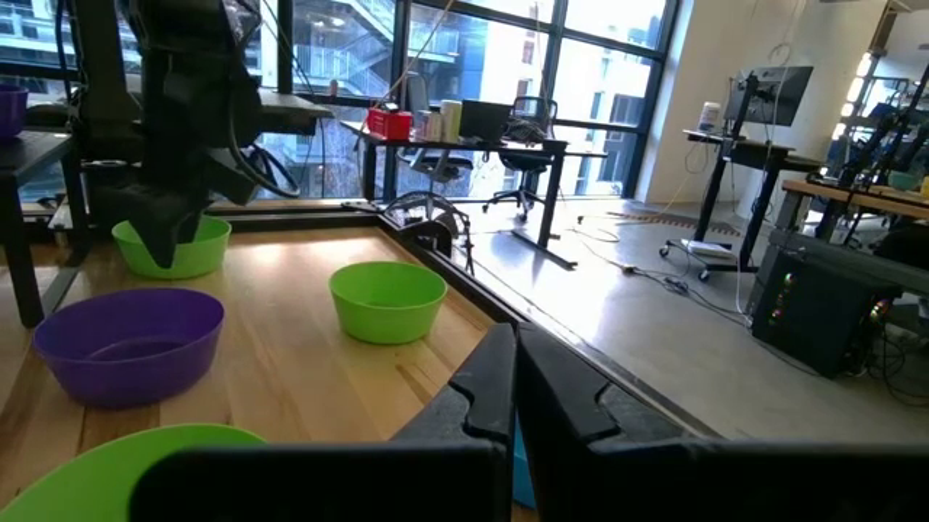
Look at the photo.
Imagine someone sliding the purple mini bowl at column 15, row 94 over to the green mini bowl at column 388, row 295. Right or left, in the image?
Right

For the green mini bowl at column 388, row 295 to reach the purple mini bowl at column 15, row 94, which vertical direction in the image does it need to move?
Up

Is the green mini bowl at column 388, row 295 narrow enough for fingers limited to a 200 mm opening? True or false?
True

